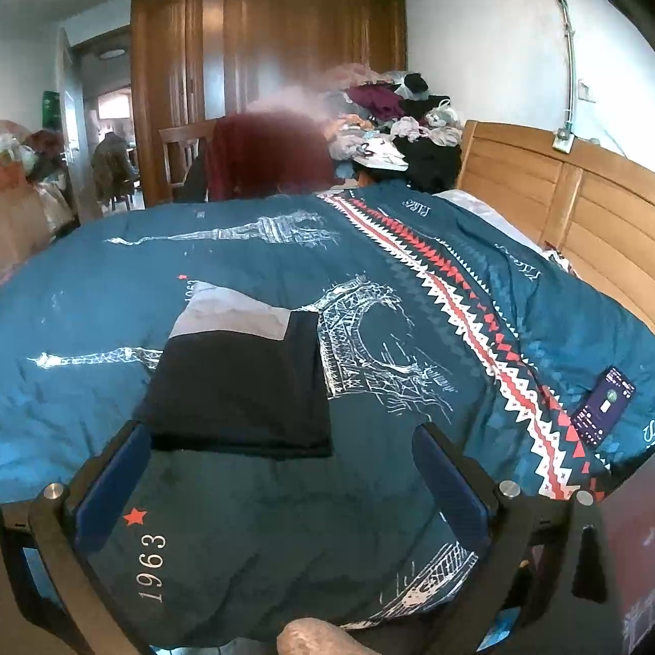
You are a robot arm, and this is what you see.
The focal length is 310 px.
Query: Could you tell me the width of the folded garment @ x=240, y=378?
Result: Around 25.9 cm across.
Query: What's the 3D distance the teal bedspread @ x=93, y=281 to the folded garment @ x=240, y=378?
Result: 55.3 cm or so.
